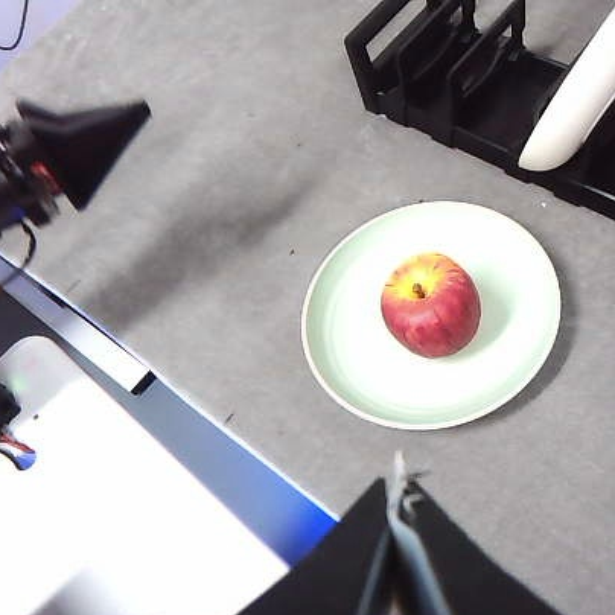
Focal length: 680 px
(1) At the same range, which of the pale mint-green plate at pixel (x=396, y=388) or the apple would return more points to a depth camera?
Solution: the pale mint-green plate
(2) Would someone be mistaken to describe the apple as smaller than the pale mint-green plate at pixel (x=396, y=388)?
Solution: no
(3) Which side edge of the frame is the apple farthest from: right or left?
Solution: left
